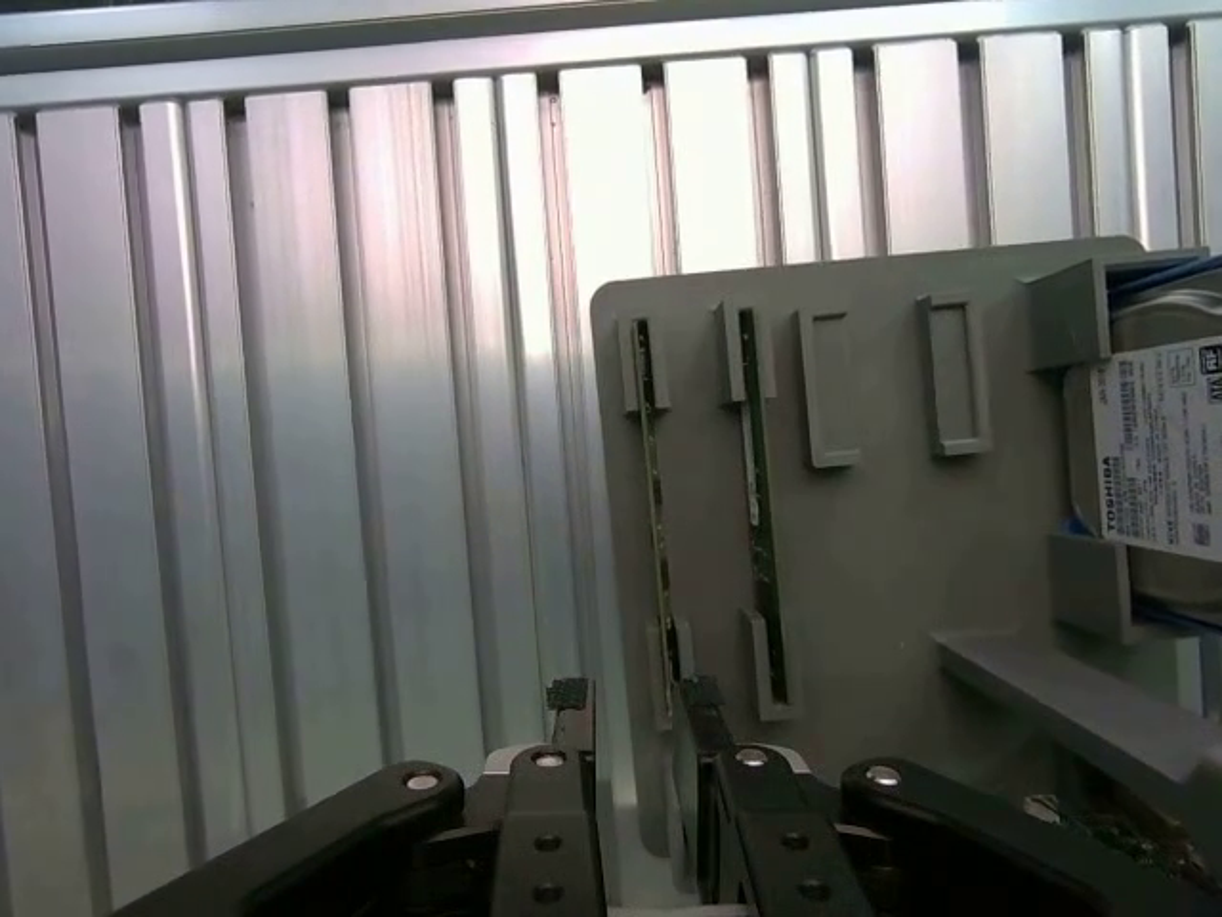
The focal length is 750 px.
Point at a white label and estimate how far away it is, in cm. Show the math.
Pixel: (1156, 396)
Endpoints: (1157, 348), (1157, 549)
Span in pixels = 549 - 348 = 201 px
Real span ≈ 6.1 cm
Depth = focal length * real span / span in pixels = 750 * 6.1 / 201 = 22.8 cm
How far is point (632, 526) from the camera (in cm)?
27.8
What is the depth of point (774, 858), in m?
0.081
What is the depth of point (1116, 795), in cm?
25.2
